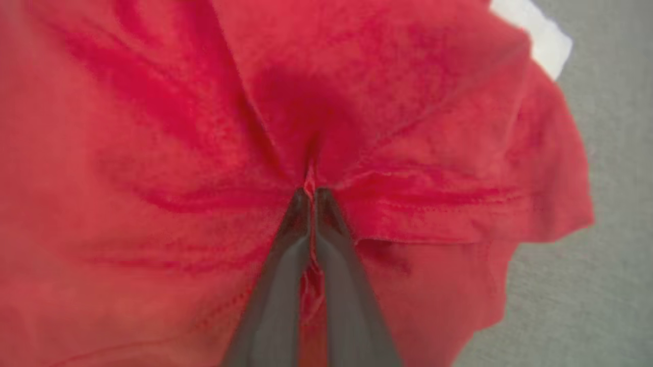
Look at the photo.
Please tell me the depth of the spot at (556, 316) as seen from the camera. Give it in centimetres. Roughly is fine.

11 centimetres

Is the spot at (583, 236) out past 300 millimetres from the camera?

No

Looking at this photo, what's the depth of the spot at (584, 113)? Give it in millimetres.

128 millimetres

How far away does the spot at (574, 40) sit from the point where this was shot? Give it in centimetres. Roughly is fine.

14 centimetres

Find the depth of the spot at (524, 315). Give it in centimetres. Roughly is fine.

11 centimetres

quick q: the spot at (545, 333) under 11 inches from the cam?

Yes

